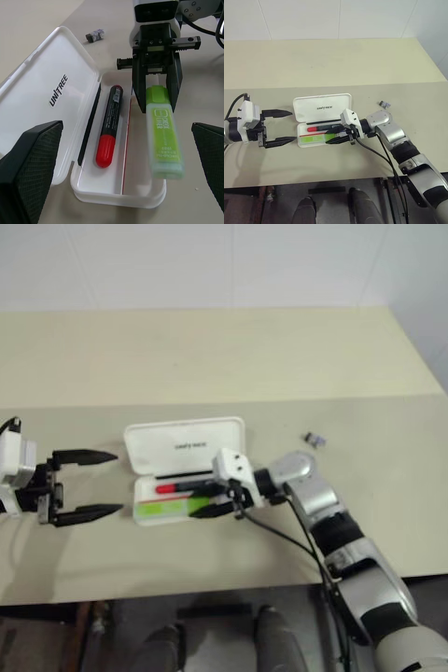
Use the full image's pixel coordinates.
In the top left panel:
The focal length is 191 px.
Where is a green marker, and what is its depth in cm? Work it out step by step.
Pixel: (164, 136)
Edges: (147, 134), (176, 130)
Size in pixels = sqrt((176 - 147)^2 + (134 - 130)^2) = 29 px
True size: about 2.4 cm
Distance = focal length * true size / size in pixels = 191 * 2.4 / 29 = 15.8 cm
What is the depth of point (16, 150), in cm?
6.7
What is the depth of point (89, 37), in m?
0.399
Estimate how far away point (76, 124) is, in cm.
22.1
